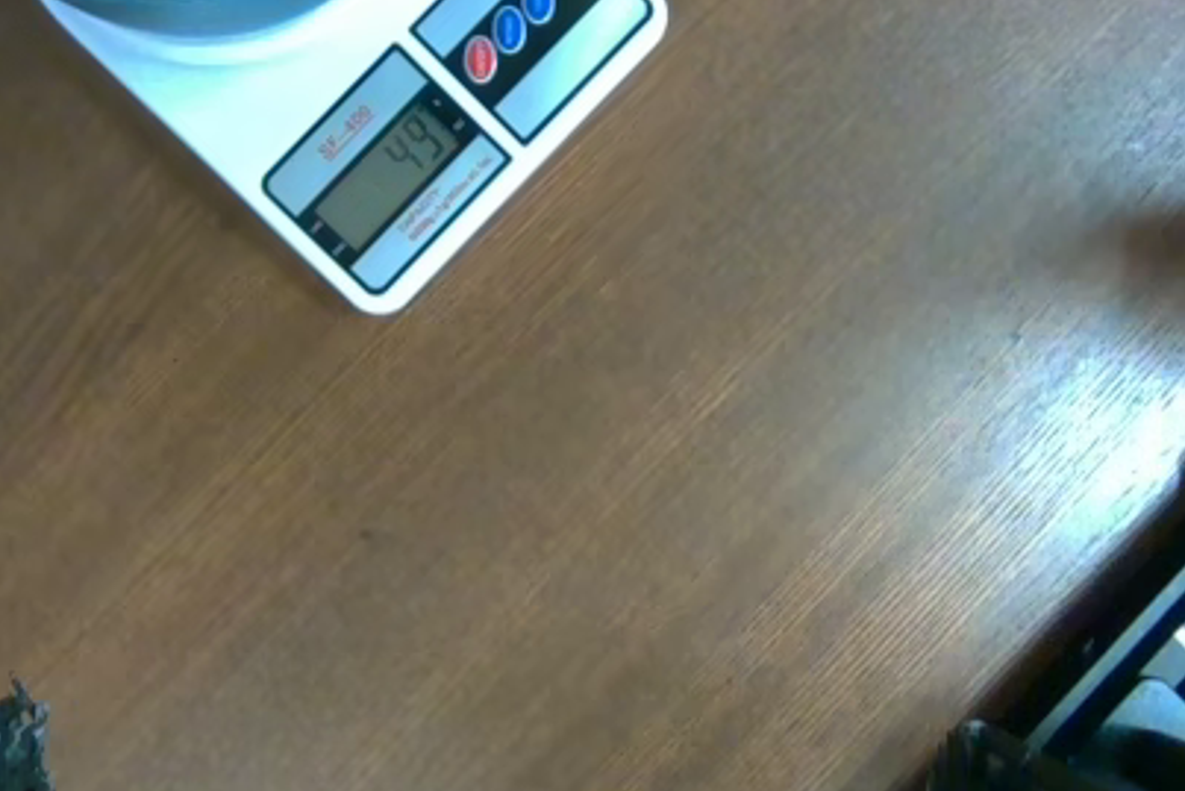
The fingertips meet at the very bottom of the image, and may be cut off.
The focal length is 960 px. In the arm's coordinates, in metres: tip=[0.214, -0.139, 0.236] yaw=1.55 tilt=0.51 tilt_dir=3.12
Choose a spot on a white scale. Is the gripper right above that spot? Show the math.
White scale: at (374, 133)
Spot straight below the gripper: (501, 562)
Offset right in the picture ≈ -0.045 m
Offset up in the picture ≈ 0.147 m
Picture right, in the arm's axes = (cos(yaw), sin(yaw)) = (cos(1.55), sin(1.55)) = (0.021, 1.000)
Picture up, in the arm's axes = (-sin(yaw), cos(yaw)) = (-1.000, 0.021)
Move = offset right * picture right + offset up * picture up = -0.045 * (0.021, 1.000) + 0.147 * (-1.000, 0.021) = (-0.148, -0.042) m
Goal = tip + move = (0.214, -0.139) + (-0.148, -0.042) = (0.066, -0.181) m
Length of the move = sqrt((-0.148)^2 + (-0.042)^2) = 0.154 m
Lined up (within 0.02 m)? 0.154 >= 0.02, so no
